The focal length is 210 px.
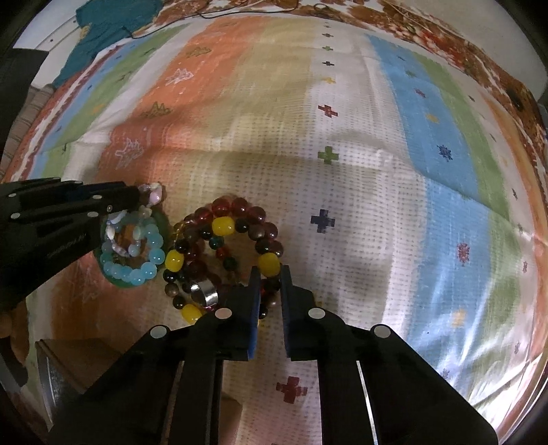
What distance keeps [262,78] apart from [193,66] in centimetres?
10.9

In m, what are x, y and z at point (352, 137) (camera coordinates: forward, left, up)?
(0.164, -0.069, 0.075)

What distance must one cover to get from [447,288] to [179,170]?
0.244 meters

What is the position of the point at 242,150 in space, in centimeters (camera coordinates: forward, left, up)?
(16.4, 2.5, 5.9)

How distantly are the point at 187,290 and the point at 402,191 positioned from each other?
0.173m

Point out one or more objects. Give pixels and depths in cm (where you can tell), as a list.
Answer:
- small green dish (161, 218): 14.8 cm
- silver ring (204, 295)
- yellow bead (269, 264): 12.0 cm
- patterned cloth (359, 171): 15.1 cm

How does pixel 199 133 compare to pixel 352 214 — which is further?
pixel 199 133

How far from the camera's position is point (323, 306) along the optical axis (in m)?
0.124

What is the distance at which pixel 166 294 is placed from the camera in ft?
0.430

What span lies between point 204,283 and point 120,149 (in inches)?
6.82

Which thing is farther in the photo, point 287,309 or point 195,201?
point 195,201

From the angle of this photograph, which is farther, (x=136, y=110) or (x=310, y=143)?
(x=136, y=110)

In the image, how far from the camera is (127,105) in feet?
0.641

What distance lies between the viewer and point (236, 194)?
0.151 m

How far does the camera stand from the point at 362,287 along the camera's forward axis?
0.126 m

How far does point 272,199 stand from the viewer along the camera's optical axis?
0.486ft

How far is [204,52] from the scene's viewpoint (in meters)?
0.226

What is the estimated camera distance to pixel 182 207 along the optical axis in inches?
5.90
